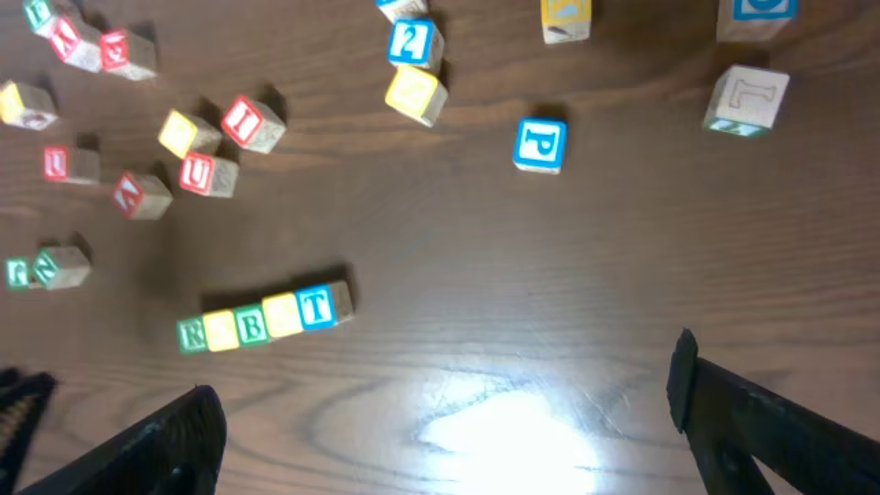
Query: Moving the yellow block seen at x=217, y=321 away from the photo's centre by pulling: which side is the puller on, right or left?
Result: left
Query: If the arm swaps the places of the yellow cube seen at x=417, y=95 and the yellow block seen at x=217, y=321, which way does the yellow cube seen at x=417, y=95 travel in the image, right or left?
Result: left
